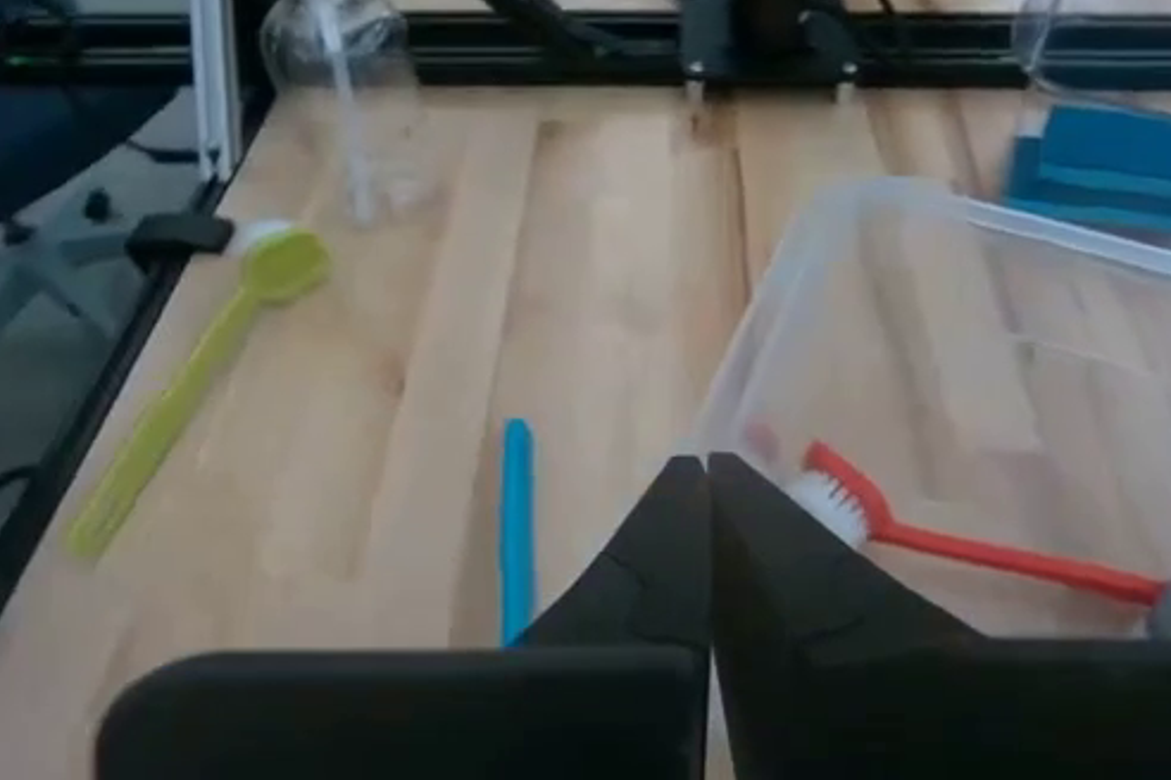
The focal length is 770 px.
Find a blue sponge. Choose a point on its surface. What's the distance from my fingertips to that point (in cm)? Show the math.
Where the fingertips would meet: at (706, 487), depth ≈ 10.9 cm
Blue sponge: at (1117, 151), depth ≈ 45.3 cm
Ahead = object depth - fingertip depth = 45.3 - 10.9 = 34.4 cm
Right of the fingertips ≈ 27.8 cm
Down from the fingertips ≈ -14.0 cm
Total distance = √(ahead² + right² + down²) = √(34.4² + 27.8² + (-14.0)²) = 46.4 cm
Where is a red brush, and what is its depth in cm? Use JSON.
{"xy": [836, 493], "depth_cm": 31.5}
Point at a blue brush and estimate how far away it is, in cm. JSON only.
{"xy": [1074, 205], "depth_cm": 45.8}
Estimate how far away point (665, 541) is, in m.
0.077
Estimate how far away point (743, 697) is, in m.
0.081
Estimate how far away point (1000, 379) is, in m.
0.397
